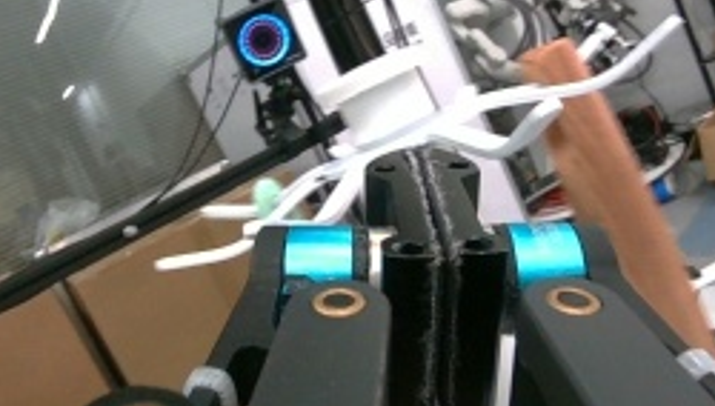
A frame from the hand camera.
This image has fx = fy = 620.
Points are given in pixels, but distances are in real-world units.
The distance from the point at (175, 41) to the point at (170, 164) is 58 cm.
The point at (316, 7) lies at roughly 133 cm from the camera.
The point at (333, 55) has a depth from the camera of 136 cm.
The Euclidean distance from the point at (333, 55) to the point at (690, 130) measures 217 cm.
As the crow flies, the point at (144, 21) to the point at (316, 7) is 174 cm.
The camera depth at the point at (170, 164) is 279 cm.
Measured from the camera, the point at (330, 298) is 7 cm away.
